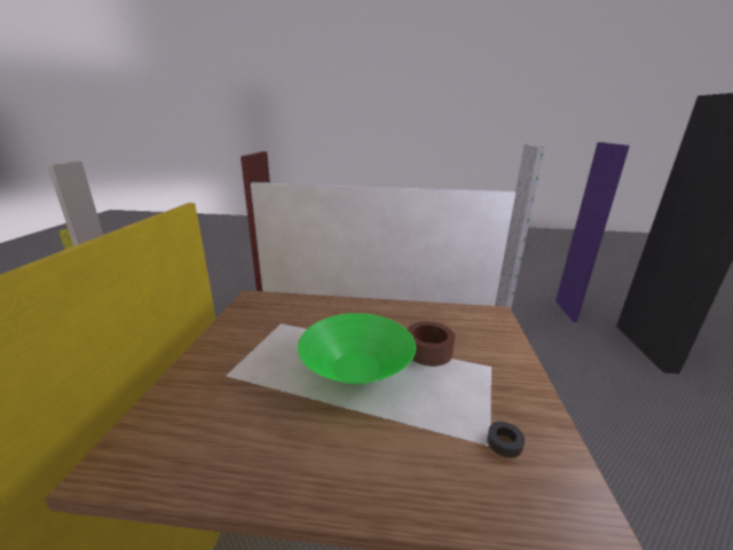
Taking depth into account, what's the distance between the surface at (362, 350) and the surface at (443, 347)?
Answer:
7 inches
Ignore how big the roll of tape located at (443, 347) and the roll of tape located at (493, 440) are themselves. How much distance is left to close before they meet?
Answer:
7 inches
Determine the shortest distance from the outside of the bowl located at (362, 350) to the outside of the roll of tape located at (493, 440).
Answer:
7 inches
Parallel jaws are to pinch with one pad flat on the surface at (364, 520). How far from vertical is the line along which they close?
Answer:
0°
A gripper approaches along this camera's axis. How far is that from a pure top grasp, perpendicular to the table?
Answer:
66°
